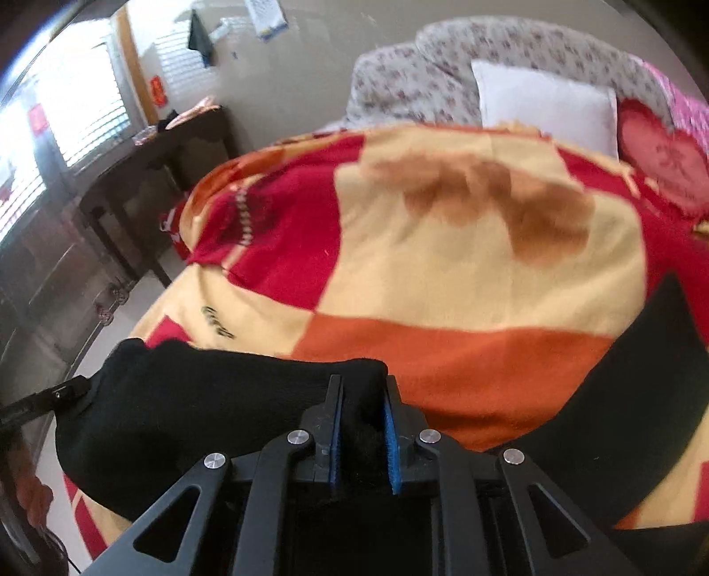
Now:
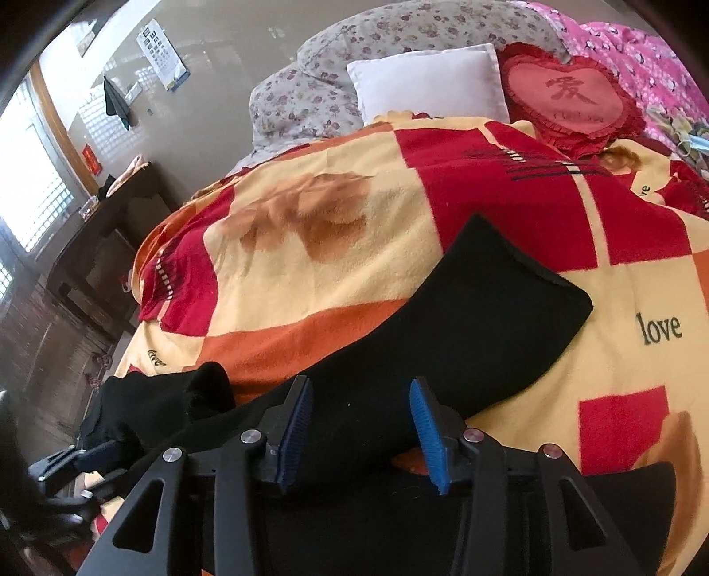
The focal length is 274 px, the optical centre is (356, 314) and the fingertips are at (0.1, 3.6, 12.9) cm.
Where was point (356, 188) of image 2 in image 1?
[580, 196]
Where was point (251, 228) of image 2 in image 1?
[433, 184]
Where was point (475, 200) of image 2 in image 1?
[672, 258]
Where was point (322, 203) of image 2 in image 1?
[543, 196]
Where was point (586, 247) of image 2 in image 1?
out of view
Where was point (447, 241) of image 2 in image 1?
[650, 290]
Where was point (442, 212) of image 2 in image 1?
[652, 259]
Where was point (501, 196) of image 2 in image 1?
[686, 262]
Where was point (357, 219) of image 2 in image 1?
[579, 231]
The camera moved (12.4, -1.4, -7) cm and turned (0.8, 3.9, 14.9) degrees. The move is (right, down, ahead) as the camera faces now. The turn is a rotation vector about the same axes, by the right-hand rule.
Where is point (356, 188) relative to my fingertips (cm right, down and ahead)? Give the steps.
Match in image 1: (580, 196)
Lens distortion: too large to triangulate
Depth by eye ≈ 21.4 cm
Right of the camera ≈ 0.0 cm
Down from the camera ≈ -10.6 cm
From the fingertips = (right, down, depth) - fingertips = (0.0, -10.6, 21.4) - (0.1, 3.6, 12.9) = (-0.1, -14.2, 8.5) cm
Is that point where the fingertips would close? no
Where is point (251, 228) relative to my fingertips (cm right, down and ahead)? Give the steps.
Match in image 1: (433, 184)
Lens distortion: too large to triangulate
Depth by eye ≈ 25.7 cm
Right of the camera ≈ -10.8 cm
Down from the camera ≈ -8.8 cm
From the fingertips = (right, down, depth) - fingertips = (-10.8, -8.8, 25.7) - (0.1, 3.6, 12.9) = (-10.9, -12.4, 12.8) cm
Is that point where the fingertips would close? no
